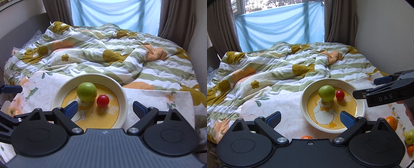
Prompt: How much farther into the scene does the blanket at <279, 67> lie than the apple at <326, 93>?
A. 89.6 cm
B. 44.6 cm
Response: B

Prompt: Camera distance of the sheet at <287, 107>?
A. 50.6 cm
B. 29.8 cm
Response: B

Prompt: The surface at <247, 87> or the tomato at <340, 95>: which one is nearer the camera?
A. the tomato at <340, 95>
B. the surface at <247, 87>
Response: A

